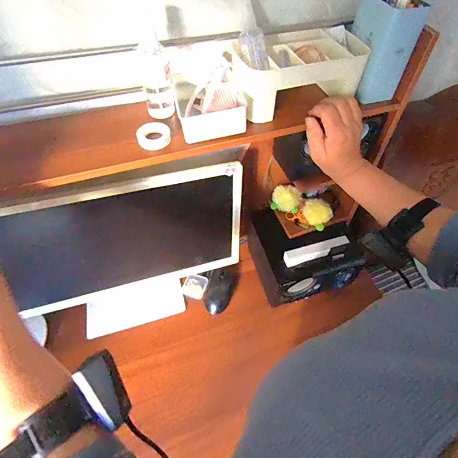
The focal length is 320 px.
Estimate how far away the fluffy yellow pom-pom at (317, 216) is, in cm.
76.0
